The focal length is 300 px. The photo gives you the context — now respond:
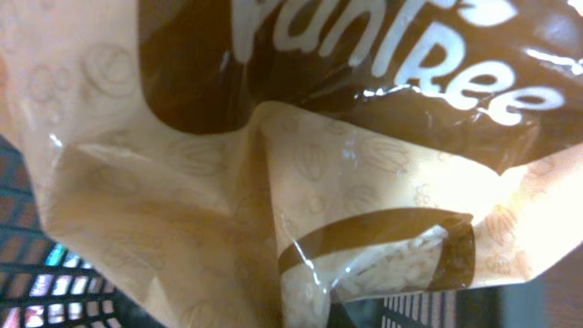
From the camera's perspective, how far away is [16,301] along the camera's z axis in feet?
0.981

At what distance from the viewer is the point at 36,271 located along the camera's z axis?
318mm

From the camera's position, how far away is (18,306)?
0.981 feet

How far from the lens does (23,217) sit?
1.028 feet
